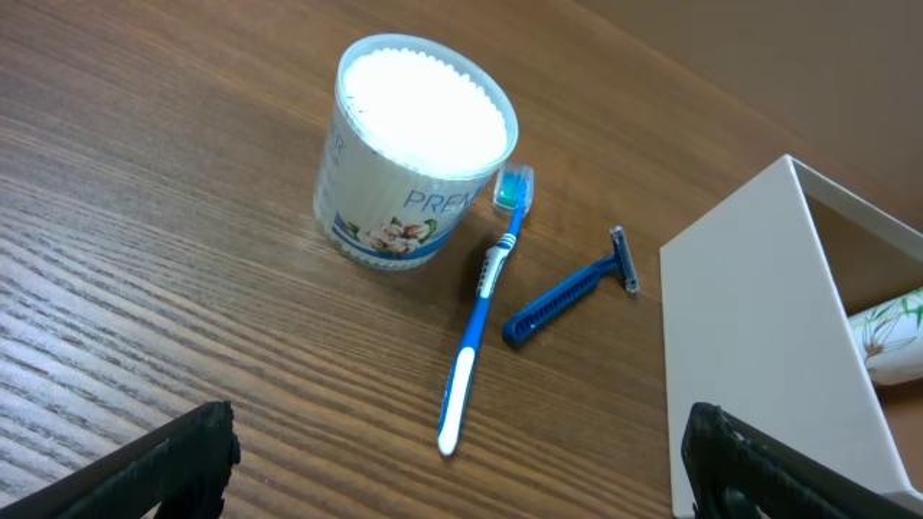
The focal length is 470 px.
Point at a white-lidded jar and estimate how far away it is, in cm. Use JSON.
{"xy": [395, 195], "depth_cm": 19.2}
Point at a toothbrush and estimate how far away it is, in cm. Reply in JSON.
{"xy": [514, 180], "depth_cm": 30.5}
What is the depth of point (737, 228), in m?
0.275
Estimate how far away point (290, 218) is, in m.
0.234
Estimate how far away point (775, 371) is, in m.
0.211
